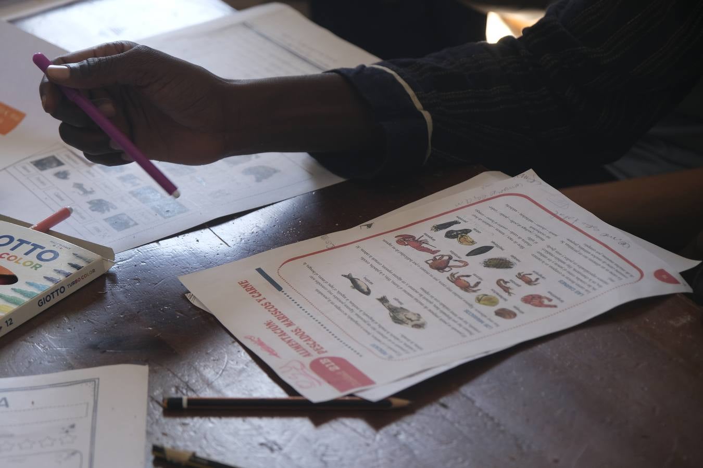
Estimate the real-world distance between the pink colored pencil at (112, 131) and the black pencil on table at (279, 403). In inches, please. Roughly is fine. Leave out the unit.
10
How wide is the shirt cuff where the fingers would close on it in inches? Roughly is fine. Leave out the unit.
4
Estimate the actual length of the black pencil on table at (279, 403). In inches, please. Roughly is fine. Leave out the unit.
6
